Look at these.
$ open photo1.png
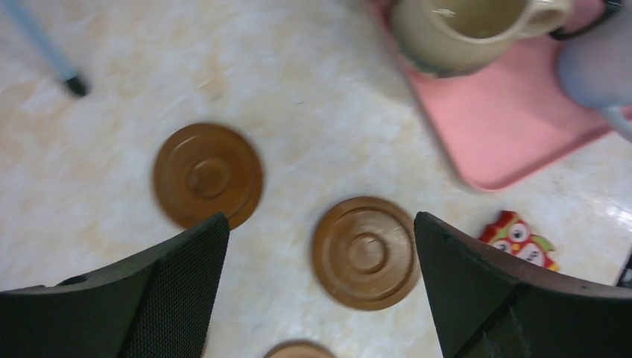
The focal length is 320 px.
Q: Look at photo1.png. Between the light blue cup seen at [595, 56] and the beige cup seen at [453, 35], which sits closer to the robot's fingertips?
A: the beige cup
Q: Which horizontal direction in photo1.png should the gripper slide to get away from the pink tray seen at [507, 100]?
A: left
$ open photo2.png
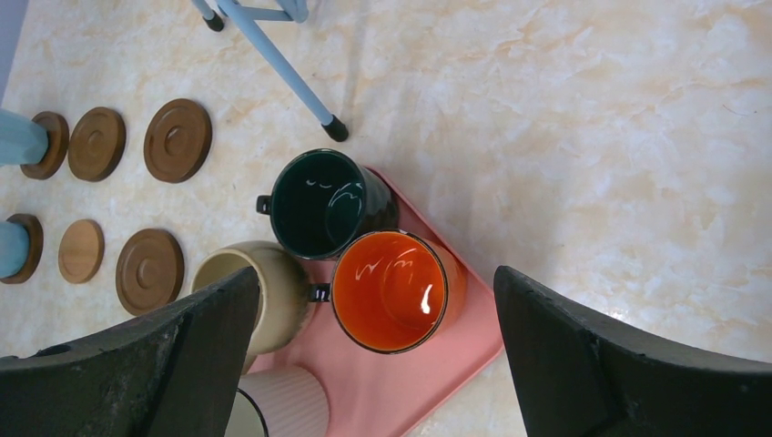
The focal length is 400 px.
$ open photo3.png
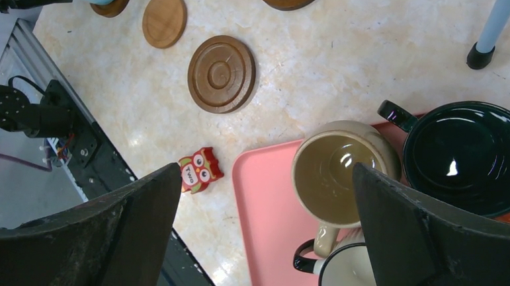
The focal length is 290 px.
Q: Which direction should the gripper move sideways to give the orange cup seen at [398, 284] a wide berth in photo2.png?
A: left
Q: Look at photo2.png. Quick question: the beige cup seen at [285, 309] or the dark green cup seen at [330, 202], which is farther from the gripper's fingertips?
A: the dark green cup
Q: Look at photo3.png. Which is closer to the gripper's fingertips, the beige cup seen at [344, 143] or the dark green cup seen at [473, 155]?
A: the beige cup
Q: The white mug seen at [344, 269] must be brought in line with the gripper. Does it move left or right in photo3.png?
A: left
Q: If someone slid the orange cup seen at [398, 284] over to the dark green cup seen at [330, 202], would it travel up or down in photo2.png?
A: up
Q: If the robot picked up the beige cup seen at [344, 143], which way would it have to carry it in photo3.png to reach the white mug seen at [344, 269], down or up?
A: down
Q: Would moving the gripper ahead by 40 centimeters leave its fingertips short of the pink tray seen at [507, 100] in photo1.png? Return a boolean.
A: false
